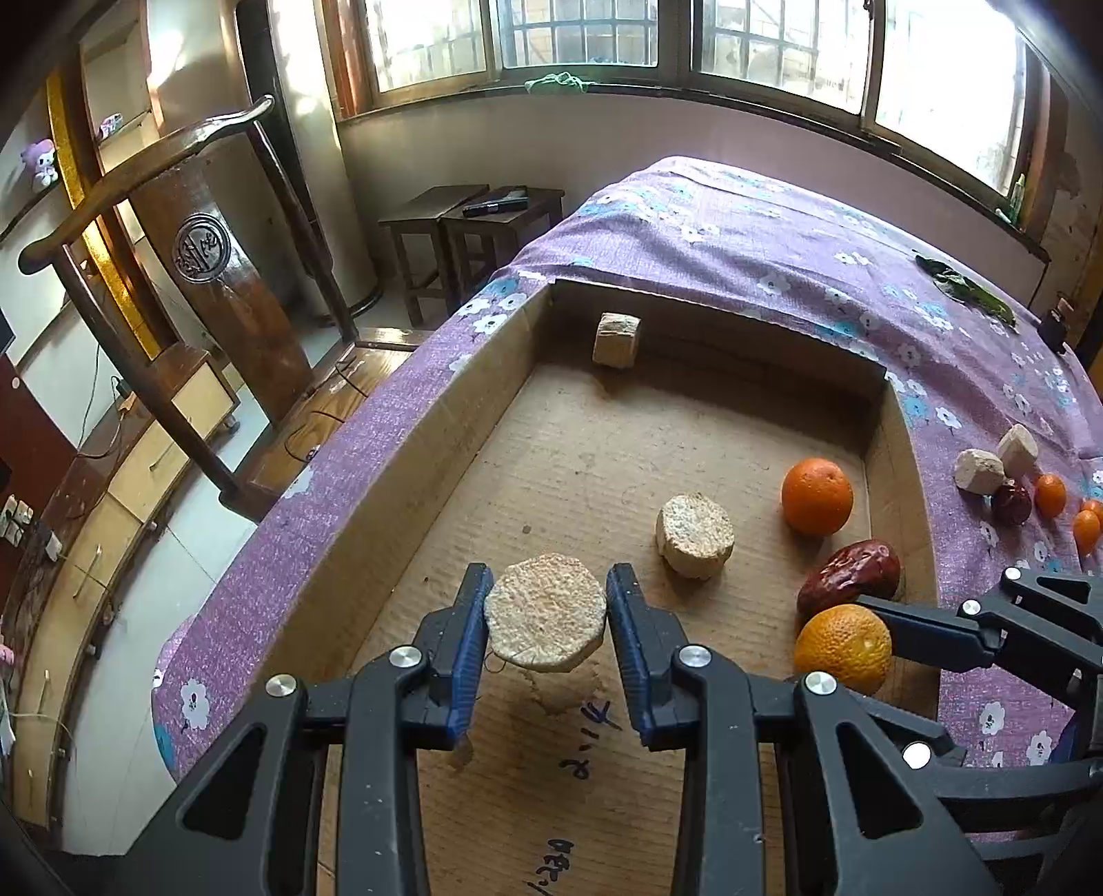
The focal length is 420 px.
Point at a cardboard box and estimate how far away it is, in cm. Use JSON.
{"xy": [428, 442], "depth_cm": 16.3}
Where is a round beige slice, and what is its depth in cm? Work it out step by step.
Pixel: (545, 612)
Edge pixels: (485, 612), (606, 612)
Size in the image = 606 - 485 = 121 px
Real size ≈ 3.1 cm
Distance = focal length × real size / size in the image = 420 × 3.1 / 121 = 10.8 cm
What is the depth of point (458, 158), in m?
1.258
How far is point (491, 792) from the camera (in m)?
0.105
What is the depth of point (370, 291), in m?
1.699
